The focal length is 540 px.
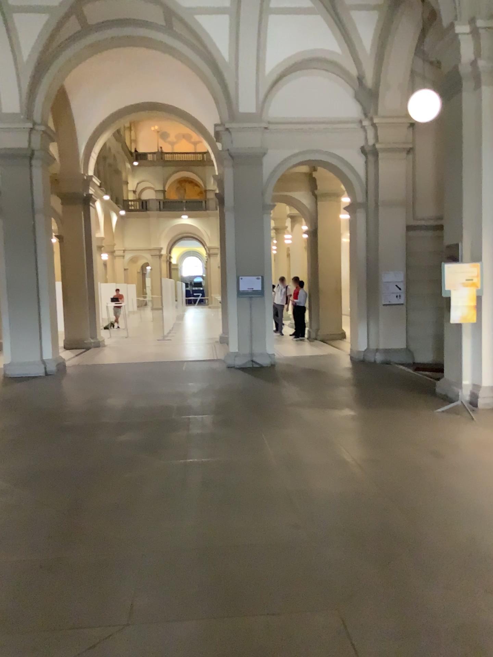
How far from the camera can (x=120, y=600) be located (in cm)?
279

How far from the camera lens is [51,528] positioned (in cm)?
365

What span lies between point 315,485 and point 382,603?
1.62 metres

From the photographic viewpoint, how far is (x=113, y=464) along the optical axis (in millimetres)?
4879

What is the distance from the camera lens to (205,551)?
10.8ft

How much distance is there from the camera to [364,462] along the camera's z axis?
4.81 metres

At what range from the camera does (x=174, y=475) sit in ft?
15.2

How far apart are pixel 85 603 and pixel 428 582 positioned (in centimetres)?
180

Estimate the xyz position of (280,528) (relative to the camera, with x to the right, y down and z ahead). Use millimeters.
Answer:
(226, 1361, 3568)

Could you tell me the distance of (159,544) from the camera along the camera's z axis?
3.39 m

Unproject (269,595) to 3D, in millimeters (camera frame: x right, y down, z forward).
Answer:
(125, 1414, 2805)

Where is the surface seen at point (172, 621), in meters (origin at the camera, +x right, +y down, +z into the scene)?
(-0.35, 1.44, 2.61)

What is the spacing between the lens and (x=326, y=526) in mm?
3582

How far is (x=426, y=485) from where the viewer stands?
423cm
